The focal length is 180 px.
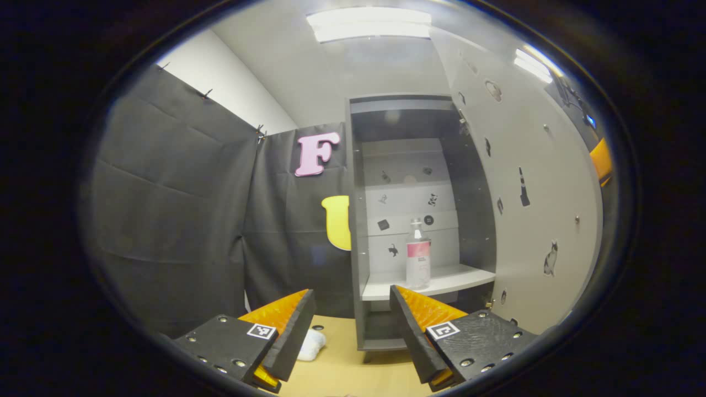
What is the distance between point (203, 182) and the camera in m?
0.719

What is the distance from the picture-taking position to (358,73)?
5.473 feet

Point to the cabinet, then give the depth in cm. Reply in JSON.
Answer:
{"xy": [356, 220], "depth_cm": 39.9}

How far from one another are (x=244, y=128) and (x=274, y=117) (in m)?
1.223

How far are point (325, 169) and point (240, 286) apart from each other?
98.7 centimetres

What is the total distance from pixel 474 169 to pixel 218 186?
4.064 ft

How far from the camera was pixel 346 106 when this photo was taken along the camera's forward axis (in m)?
0.501

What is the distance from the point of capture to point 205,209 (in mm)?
716

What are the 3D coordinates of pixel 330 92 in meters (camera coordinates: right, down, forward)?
(-0.309, -1.729, 2.019)

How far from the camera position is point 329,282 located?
83.5 cm

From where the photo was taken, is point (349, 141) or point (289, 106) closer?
point (349, 141)

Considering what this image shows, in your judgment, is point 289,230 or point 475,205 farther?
point 289,230

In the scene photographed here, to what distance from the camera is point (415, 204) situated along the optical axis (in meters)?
0.683

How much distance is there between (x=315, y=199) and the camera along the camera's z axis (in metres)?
0.989

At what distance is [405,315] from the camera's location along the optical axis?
90 millimetres

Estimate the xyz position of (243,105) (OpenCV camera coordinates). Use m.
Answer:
(-1.197, -1.195, 1.394)

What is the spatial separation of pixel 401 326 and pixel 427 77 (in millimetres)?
2602

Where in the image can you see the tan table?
(342, 369)

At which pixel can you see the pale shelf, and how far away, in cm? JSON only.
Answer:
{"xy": [435, 279], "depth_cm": 43.9}
